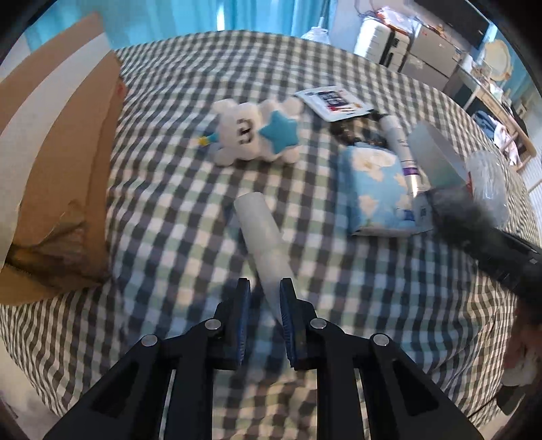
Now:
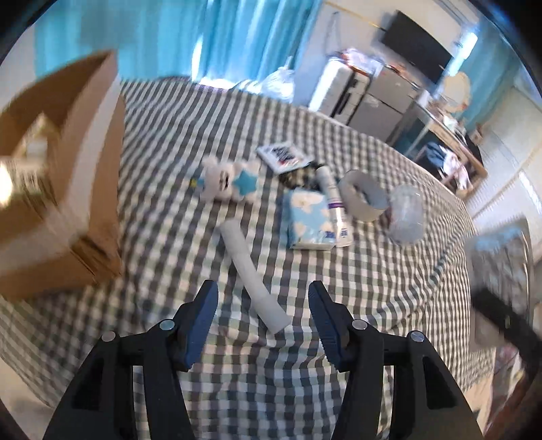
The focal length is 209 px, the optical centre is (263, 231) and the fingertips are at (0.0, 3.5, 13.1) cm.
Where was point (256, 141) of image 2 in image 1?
[294, 84]
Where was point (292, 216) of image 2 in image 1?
[355, 184]
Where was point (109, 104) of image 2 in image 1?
[81, 65]
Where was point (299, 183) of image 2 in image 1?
[359, 138]
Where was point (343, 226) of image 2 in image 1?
[421, 203]
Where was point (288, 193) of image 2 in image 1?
[346, 150]
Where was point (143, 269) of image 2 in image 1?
[129, 271]
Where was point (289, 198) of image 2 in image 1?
[349, 158]
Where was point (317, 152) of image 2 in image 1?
[375, 101]
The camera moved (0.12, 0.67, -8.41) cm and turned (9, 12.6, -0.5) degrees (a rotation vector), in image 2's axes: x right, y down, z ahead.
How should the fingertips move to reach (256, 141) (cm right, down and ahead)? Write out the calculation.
In image 1: (294, 84)
Lens distortion: too large to triangulate
Depth by eye ≈ 29.7 cm
Right of the camera ≈ -1.0 cm
Down from the camera ≈ -13.7 cm
From the fingertips = (right, down, depth) - fingertips = (-1.0, -13.7, 29.7) - (0.0, 3.5, 13.1) = (-1.0, -17.2, 16.6) cm
Would the fingertips close on that exact spot? no
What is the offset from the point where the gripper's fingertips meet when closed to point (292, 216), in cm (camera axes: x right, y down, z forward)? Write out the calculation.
In image 1: (355, 184)
Lens distortion: too large to triangulate
Depth by eye ≈ 23.7 cm
Right of the camera = (x - centre x) · depth / focal length = (292 - 263) · 23.7 / 209 = 3.3 cm
Down from the camera = (y - centre y) · depth / focal length = (216 - 231) · 23.7 / 209 = -1.7 cm
From the fingertips = (right, down, depth) - fingertips = (3.3, -1.7, 23.7) - (0.0, 3.5, 13.1) = (3.3, -5.2, 10.6) cm
Would the fingertips close on that exact spot? no
